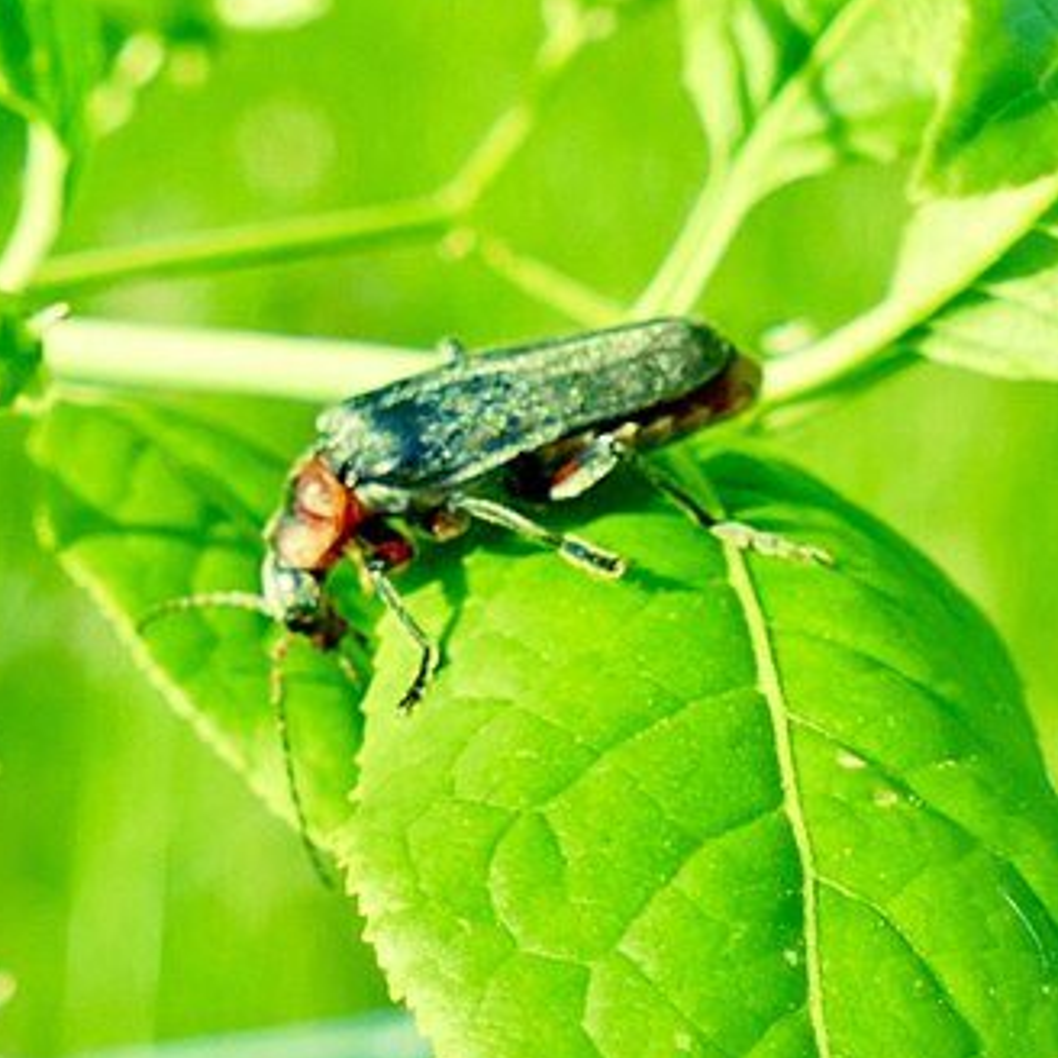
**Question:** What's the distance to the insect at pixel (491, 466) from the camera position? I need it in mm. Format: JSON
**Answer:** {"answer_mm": 107}

